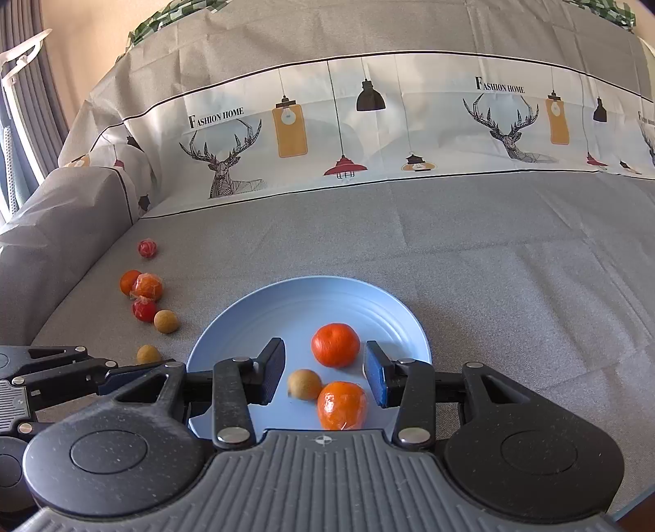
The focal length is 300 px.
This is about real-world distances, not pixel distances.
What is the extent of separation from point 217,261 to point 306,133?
32.9 cm

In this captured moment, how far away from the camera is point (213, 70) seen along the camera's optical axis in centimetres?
51.0

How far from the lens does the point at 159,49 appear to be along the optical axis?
48.3cm

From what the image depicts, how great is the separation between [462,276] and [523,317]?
3.24 inches

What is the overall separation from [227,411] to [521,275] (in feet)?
1.065

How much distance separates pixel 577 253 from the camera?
0.288 metres

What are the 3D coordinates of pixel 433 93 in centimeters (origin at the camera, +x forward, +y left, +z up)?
(50.8, -21.7, 36.2)

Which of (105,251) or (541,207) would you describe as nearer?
(541,207)

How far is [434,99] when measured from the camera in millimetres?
513

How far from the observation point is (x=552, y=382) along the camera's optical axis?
18.7 cm

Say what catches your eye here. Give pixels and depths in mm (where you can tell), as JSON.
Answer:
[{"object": "grey covered armrest", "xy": [62, 229]}, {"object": "light blue plate", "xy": [254, 323], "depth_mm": 287}]

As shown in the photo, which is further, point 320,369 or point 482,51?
point 482,51

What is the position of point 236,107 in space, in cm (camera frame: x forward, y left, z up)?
(55.2, 18.4, 34.8)

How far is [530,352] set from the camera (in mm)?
215

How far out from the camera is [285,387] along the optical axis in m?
0.238

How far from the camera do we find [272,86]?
0.527 m

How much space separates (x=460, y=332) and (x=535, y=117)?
573mm

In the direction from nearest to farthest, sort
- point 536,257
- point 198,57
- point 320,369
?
point 320,369 < point 536,257 < point 198,57
